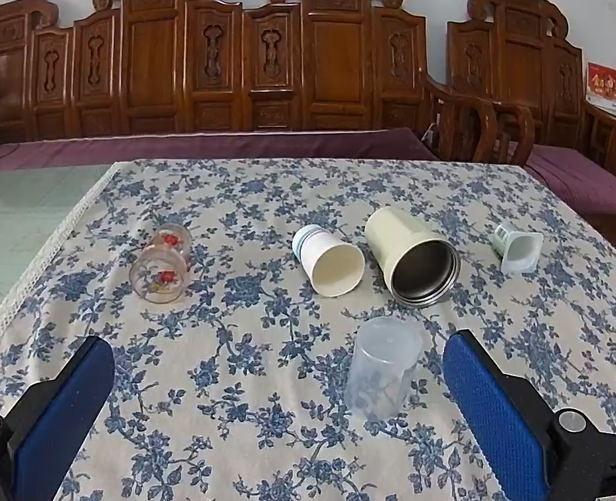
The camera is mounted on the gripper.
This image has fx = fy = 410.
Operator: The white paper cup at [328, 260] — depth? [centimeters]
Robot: approx. 47.4 cm
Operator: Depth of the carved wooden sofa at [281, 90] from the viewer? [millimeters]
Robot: approx. 1425 mm
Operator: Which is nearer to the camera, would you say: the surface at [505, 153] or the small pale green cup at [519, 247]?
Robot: the small pale green cup at [519, 247]
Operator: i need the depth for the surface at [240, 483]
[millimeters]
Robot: approx. 287 mm
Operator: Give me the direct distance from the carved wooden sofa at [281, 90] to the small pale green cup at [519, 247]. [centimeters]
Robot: approx. 113.9 cm
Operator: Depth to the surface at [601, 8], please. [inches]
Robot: approx. 51.9 in
